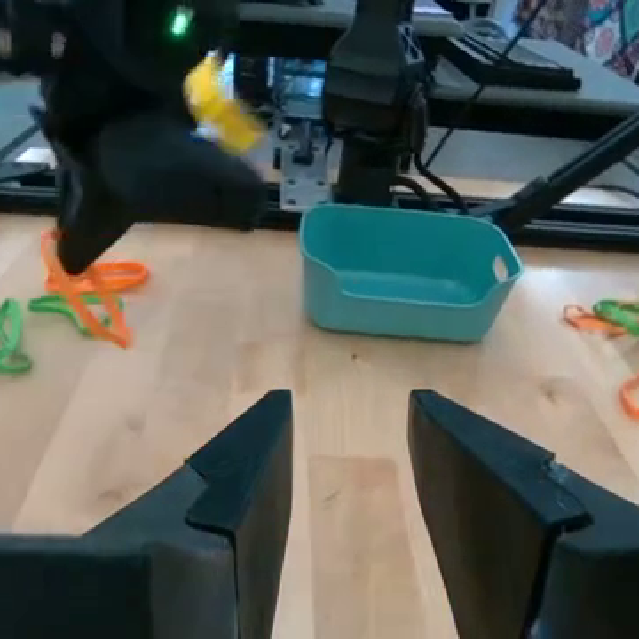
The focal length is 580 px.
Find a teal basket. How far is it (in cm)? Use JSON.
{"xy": [407, 272], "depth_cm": 47.3}
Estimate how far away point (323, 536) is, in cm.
27.6
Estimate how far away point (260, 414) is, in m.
0.093
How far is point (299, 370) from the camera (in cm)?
38.1
